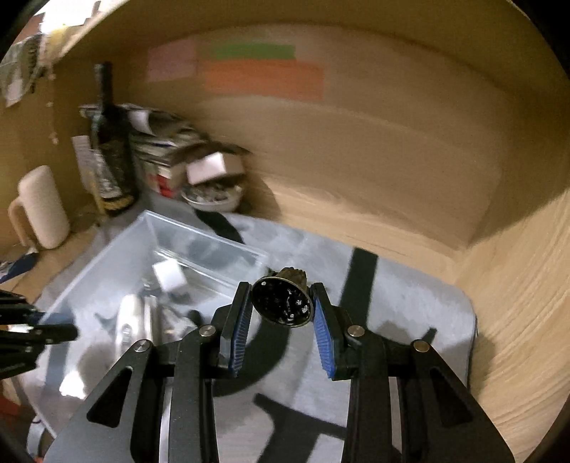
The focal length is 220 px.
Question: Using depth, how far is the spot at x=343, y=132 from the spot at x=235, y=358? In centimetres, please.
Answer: 31.2

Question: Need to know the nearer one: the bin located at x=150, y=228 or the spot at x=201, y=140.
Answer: bin located at x=150, y=228

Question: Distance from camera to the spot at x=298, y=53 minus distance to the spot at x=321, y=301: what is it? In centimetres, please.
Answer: 13.8

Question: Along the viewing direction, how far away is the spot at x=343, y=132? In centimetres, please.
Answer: 28.6

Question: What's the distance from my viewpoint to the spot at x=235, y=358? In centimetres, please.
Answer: 6.5

